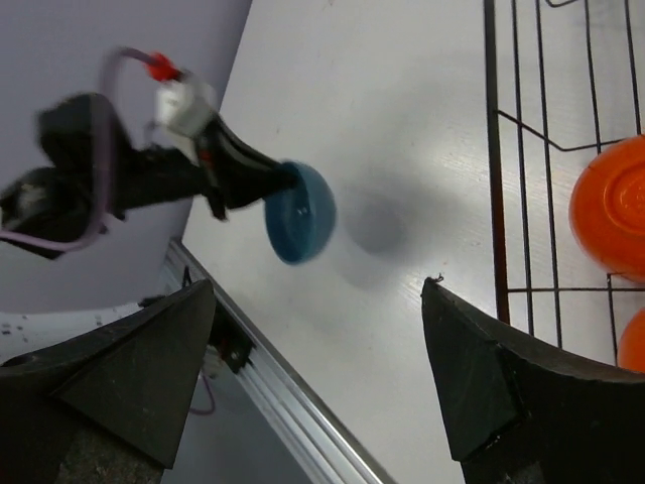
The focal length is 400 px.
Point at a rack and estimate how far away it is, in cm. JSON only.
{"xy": [565, 70], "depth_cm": 36.1}
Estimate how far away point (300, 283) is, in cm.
59.3
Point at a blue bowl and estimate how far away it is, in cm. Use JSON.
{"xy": [300, 212], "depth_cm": 48.2}
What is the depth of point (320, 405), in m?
0.542
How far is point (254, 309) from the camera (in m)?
0.670
